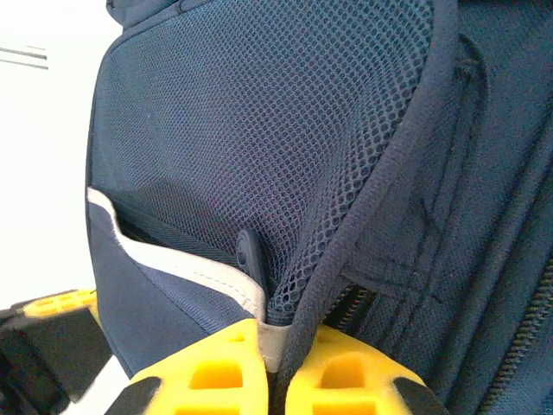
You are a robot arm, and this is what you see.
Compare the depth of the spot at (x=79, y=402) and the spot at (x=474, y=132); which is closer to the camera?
the spot at (x=474, y=132)

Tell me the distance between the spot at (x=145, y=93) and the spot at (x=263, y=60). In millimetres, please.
75 mm

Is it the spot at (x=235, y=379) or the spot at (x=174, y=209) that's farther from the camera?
the spot at (x=174, y=209)

